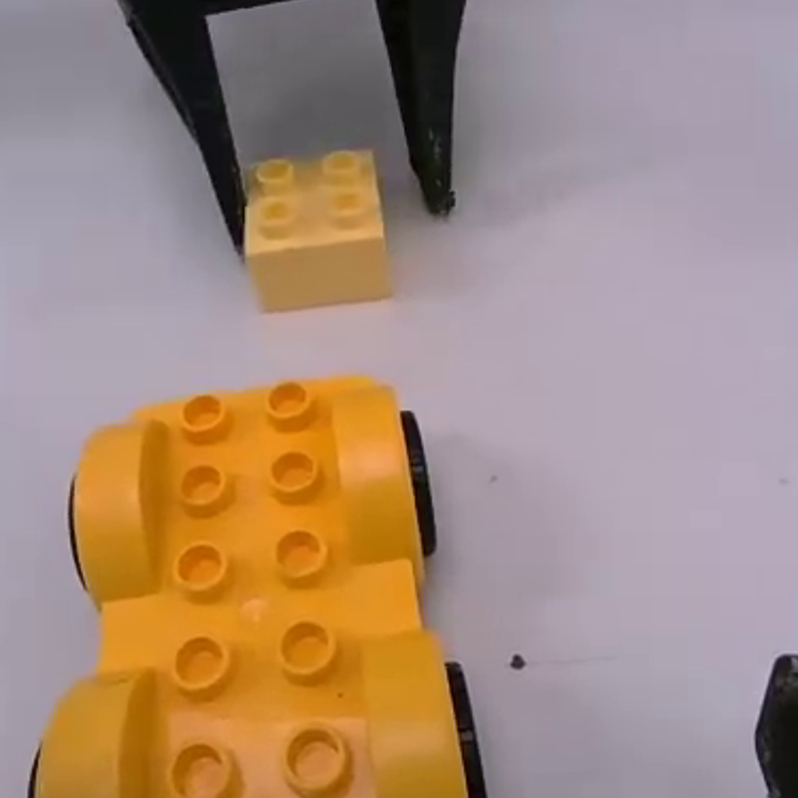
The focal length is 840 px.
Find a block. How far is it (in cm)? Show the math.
Location: (316, 250)
Edge pixels: (245, 239), (382, 222)
Apparent size = √((382 - 245)² + (239 - 222)²) = 138 px
True size ≈ 3.2 cm
Depth = focal length × true size / apparent size = 840 × 3.2 / 138 = 19.5 cm
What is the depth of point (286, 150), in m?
0.247
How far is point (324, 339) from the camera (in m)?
0.196
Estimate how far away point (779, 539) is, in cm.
15.2
